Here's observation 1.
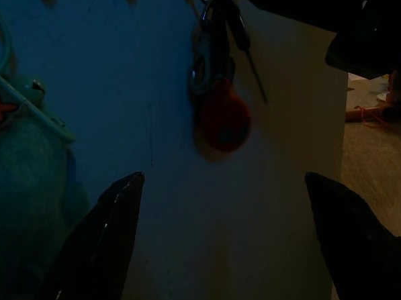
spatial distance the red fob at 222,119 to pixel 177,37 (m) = 0.062
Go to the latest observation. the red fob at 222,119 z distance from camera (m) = 0.190
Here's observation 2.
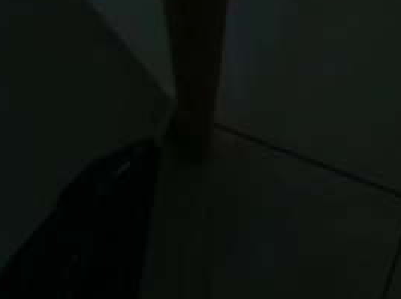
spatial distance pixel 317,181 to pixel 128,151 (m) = 0.591
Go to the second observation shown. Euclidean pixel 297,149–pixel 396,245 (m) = 0.154
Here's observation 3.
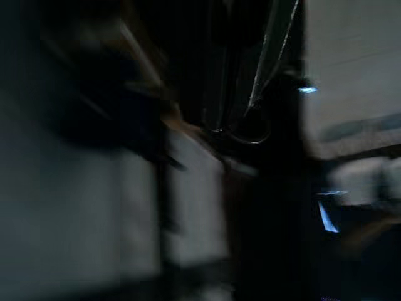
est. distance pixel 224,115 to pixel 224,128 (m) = 0.007
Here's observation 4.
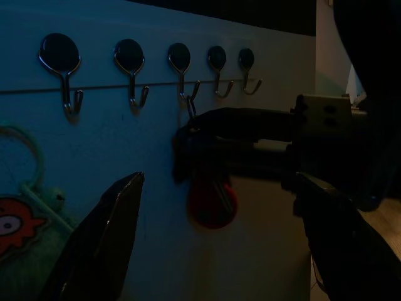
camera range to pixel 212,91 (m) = 0.206
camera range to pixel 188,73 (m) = 0.186
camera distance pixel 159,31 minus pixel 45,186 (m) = 0.037
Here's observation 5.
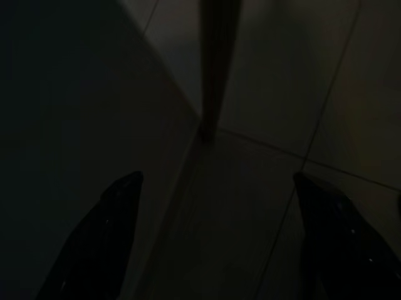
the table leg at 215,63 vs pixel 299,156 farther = pixel 299,156
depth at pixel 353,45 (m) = 0.669
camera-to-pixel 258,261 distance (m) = 0.619
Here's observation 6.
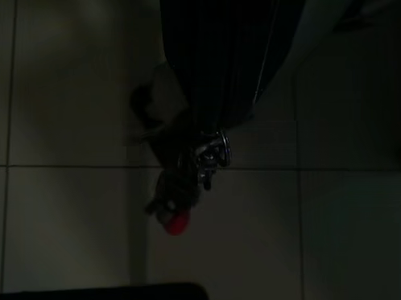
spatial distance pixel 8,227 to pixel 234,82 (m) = 0.626
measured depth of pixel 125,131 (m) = 0.622
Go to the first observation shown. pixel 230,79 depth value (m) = 0.181
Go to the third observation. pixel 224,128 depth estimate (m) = 0.090
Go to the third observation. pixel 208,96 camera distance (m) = 0.079
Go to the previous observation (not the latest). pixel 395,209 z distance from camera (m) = 0.580
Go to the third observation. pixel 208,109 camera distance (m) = 0.084
